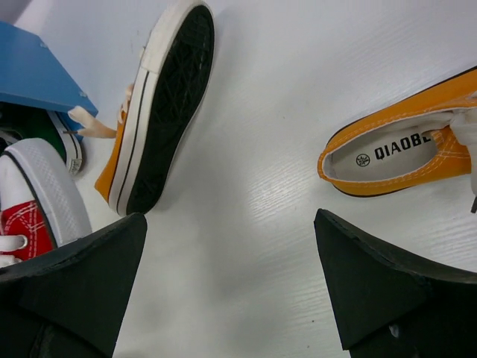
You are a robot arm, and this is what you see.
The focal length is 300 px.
- how far is the green shoe near (22, 122) off the gripper centerline, left or right?
1: 288 mm right
2: 288 mm left
- 2
- how far is the orange shoe near (416, 142) off the gripper centerline, left or right?
1: 145 mm left
2: 145 mm right
- 2
- How deep is the orange shoe near (416, 142) relative to the fingertips, in the gripper's pointing direction?
1: 91 mm
2: 61 mm
- 1
- Would the gripper still be short of the green shoe near (22, 122) after advancing 520 mm in the direction it points?
1: Yes
2: No
- 2
